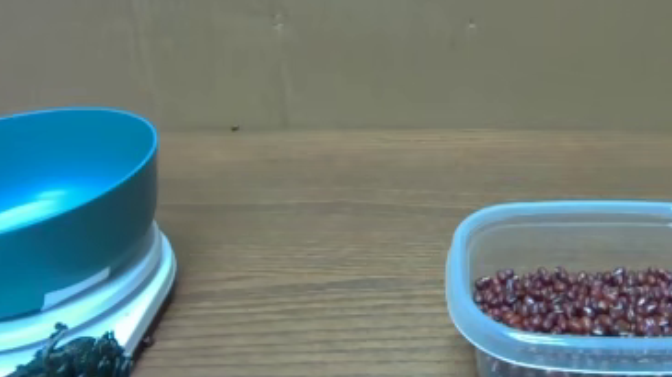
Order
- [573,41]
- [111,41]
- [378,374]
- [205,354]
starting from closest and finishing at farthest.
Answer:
1. [378,374]
2. [205,354]
3. [573,41]
4. [111,41]

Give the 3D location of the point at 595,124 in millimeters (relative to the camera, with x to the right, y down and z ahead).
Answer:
(269, -66, 586)

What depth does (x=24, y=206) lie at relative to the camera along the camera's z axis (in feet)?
1.460

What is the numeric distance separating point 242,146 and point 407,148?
168mm

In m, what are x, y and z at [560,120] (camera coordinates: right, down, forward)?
(0.232, -0.070, 0.591)

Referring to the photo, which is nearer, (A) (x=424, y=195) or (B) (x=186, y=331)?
(B) (x=186, y=331)

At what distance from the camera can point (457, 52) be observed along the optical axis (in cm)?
57.7

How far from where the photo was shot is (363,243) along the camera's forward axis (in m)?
0.452

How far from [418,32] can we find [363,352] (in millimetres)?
338

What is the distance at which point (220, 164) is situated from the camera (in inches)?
23.09

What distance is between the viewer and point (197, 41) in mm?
623

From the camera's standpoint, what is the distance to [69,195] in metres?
0.449

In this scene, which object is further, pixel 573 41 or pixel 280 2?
pixel 280 2

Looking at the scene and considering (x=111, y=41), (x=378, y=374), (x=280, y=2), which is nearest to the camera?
(x=378, y=374)

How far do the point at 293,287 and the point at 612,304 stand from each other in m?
0.205

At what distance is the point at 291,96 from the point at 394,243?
0.814 feet

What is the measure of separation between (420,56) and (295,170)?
16.8cm

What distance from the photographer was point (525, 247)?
34.1 centimetres

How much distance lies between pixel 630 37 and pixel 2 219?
54.0 centimetres

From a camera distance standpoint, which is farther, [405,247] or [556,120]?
[556,120]

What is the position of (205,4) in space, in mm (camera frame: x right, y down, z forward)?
(-127, -182, 603)

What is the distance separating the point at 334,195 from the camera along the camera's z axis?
0.517m

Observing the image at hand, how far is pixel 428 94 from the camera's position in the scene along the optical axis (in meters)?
0.605
